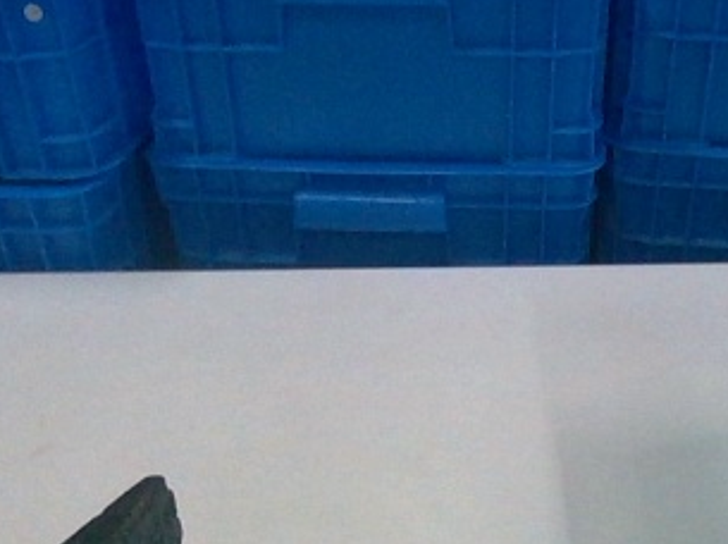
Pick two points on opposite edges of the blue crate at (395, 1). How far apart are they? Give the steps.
Physical span ≈ 28.9 cm
Endpoints: (137, 1), (607, 1)
Span in pixels = 607 - 137 = 470 px
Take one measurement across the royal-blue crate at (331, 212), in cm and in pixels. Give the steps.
Physical span ≈ 29.2 cm
Endpoints: (168, 212), (590, 212)
Span in pixels = 590 - 168 = 422 px
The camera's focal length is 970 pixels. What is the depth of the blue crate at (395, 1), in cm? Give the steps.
Depth = focal length · physical span / span in pixels = 970 · 28.9 / 470 = 59.6 cm
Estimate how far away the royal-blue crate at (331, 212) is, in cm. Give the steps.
Depth = focal length · physical span / span in pixels = 970 · 29.2 / 422 = 67.1 cm
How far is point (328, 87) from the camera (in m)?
0.622
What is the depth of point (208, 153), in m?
0.647
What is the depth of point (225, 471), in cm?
46.4
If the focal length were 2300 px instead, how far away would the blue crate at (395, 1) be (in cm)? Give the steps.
Depth = focal length · physical span / span in pixels = 2300 · 28.9 / 470 = 141.4 cm
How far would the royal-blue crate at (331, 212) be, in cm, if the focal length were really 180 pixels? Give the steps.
Depth = focal length · physical span / span in pixels = 180 · 29.2 / 422 = 12.5 cm
